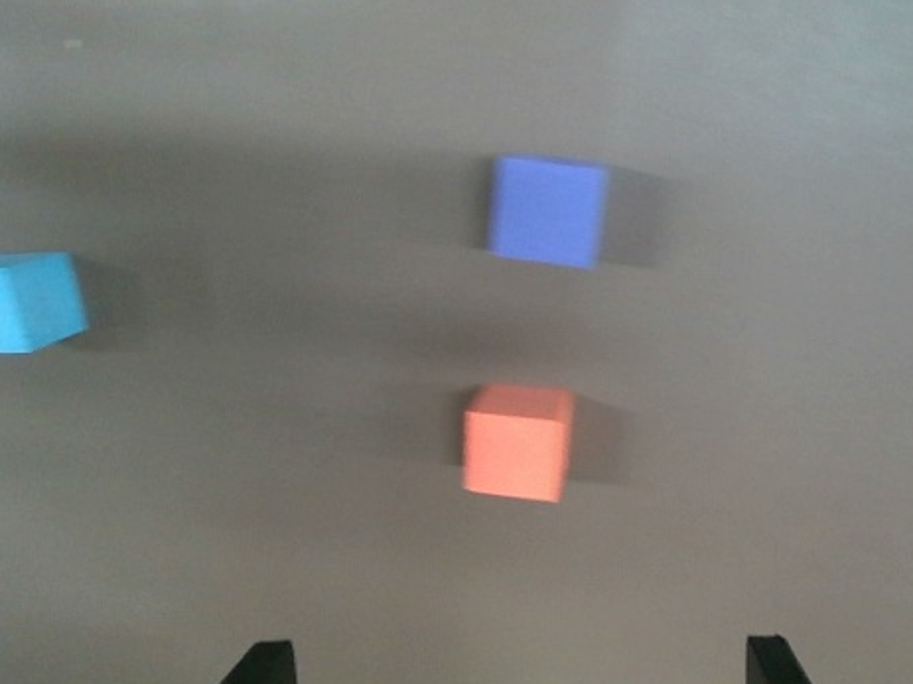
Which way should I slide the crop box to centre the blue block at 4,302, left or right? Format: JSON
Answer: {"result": "left"}
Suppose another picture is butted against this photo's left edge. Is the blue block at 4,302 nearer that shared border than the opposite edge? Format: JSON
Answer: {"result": "yes"}
